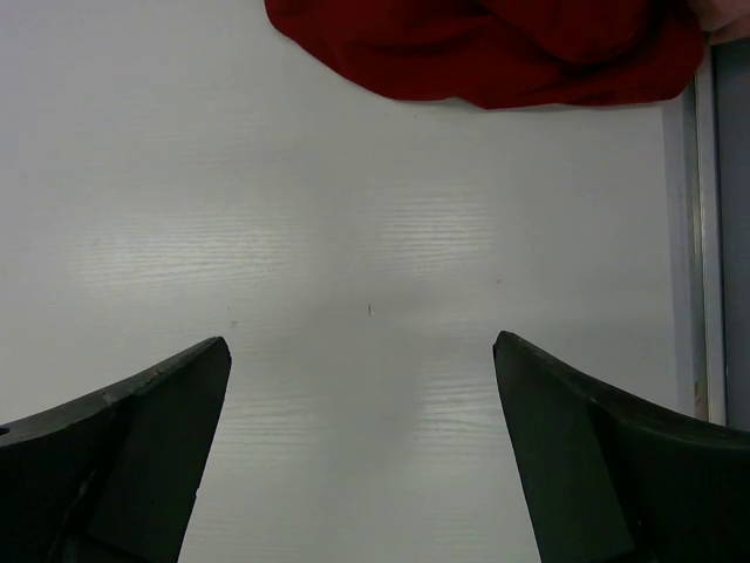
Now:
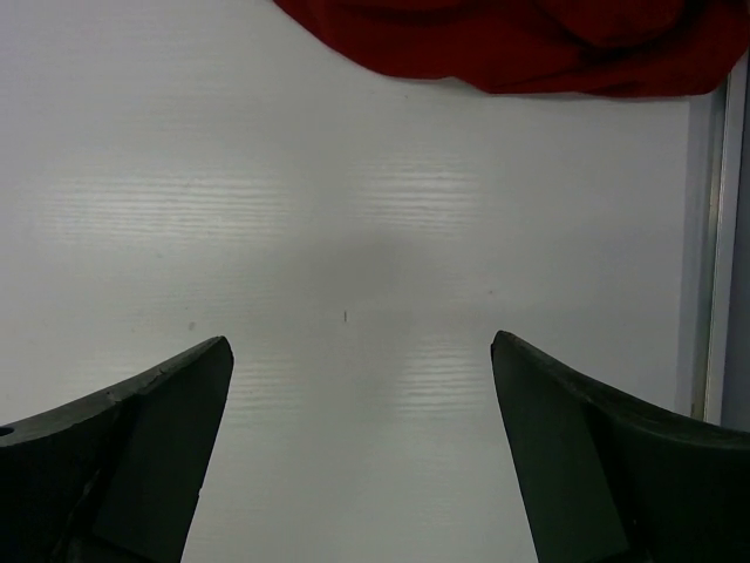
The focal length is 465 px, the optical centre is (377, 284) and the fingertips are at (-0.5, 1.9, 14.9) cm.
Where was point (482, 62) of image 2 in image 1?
[478, 83]
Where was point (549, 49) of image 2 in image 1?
[532, 68]
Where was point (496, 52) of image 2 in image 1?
[489, 73]
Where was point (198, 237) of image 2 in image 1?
[224, 264]
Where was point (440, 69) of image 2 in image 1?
[442, 91]
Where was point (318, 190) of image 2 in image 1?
[335, 210]
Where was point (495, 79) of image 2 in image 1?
[489, 96]
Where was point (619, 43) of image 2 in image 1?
[591, 60]
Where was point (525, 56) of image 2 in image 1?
[513, 75]
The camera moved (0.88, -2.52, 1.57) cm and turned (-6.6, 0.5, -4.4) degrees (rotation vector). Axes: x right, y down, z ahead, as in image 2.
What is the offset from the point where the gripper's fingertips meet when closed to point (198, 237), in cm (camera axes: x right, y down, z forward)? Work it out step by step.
In image 1: (224, 264)
Lens distortion: small
Without the rotation = (224, 264) rotated by (6.6, -0.5, 4.4) degrees = (222, 198)
Parallax in y = 198 − 237 = -39 px
Pixels from centre = 198 − 284 = -86 px
Depth = (focal length × move down − pixels from centre × move ahead) ÷ parallax = (465 × (-2.52) − (-86) × 1.57) ÷ (-39) = (-1171.8 − (-135.02)) ÷ (-39) = -1036.78 ÷ (-39) = 26.6 cm
Right of the camera = (x − centre x) × depth ÷ focal length = (198 − 377) × 26.6 ÷ 465 = -10.2 cm
Down from the camera = (y − centre y) × depth ÷ focal length = (237 − 284) × 26.6 ÷ 465 = -2.7 cm
Offset = (right, down, depth) − fingertips = (-10.2, -2.7, 26.6) − (-0.5, 1.9, 14.9) = (-9.7, -4.6, 11.7) cm
Between the fingers? no
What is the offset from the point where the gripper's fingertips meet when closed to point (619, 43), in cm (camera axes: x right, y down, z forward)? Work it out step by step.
In image 1: (591, 60)
Lens distortion: small
Without the rotation = (591, 60) rotated by (6.6, -0.5, 4.4) degrees = (619, 10)
Parallax in y = 10 − 43 = -33 px
Pixels from centre = 10 − 284 = -274 px
Depth = (focal length × move down − pixels from centre × move ahead) ÷ parallax = (465 × (-2.52) − (-274) × 1.57) ÷ (-33) = (-1171.8 − (-430.18)) ÷ (-33) = -741.62 ÷ (-33) = 22.5 cm
Right of the camera ≈ 11.9 cm
Down from the camera ≈ -11.9 cm
Offset = (right, down, depth) − fingertips = (11.9, -11.9, 22.5) − (-0.5, 1.9, 14.9) = (12.4, -13.8, 7.6) cm
Between the fingers? no
